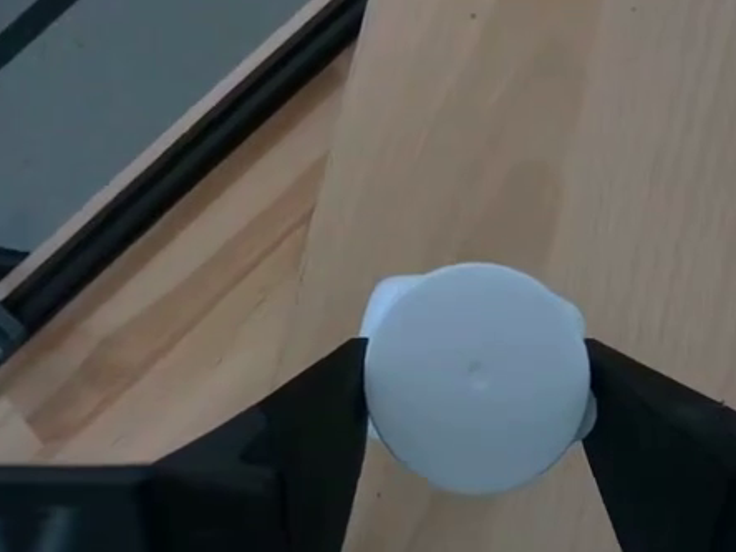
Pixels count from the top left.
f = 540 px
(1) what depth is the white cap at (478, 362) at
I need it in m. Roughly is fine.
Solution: 0.09 meters.
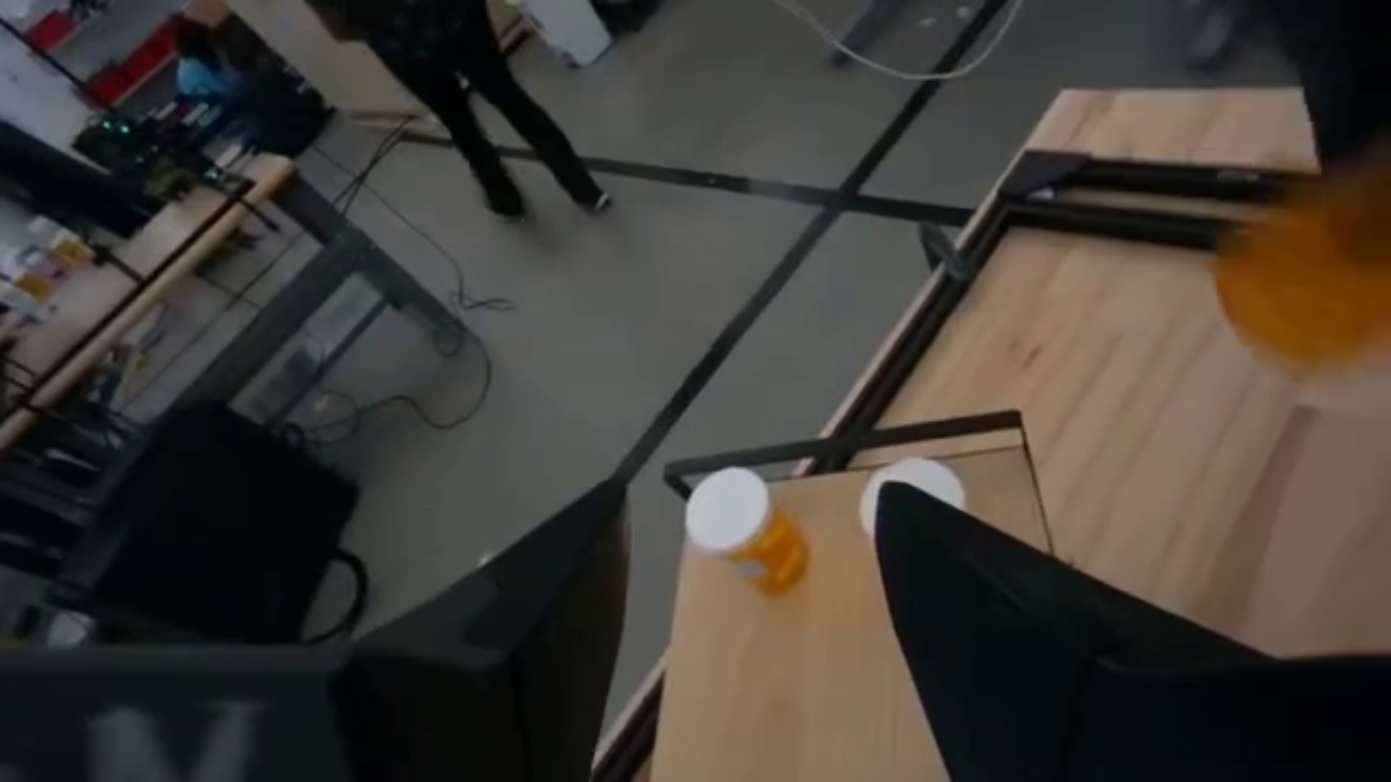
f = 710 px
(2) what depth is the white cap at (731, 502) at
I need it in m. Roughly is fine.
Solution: 0.35 meters.
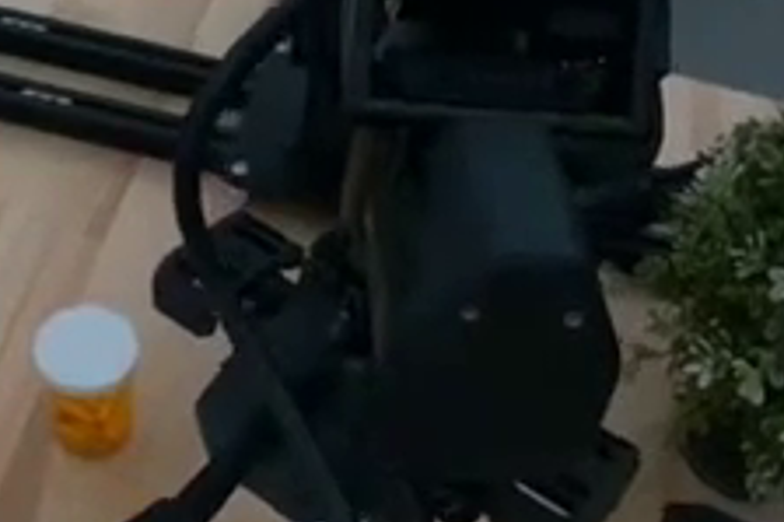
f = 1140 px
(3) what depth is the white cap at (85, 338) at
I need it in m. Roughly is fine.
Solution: 0.50 meters.
